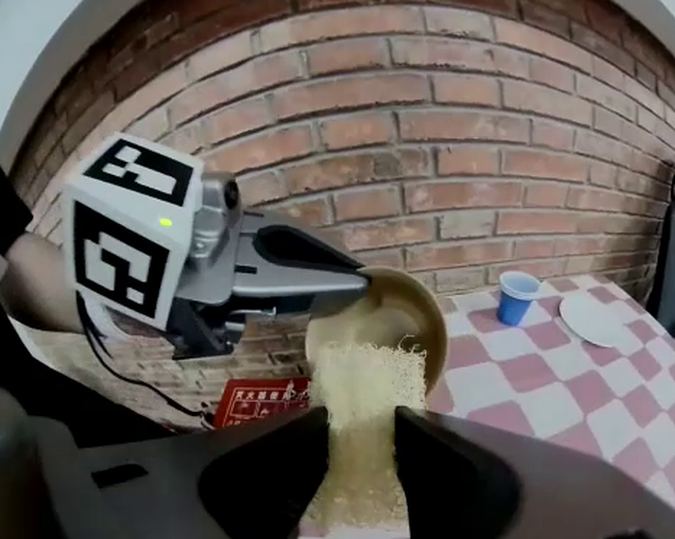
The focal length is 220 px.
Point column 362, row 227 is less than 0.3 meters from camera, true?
no

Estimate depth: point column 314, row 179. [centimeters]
36 centimeters

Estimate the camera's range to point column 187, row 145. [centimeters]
34 centimeters

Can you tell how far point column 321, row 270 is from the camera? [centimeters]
15 centimeters

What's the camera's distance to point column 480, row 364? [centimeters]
28 centimeters

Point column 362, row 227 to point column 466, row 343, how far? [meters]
0.28 meters

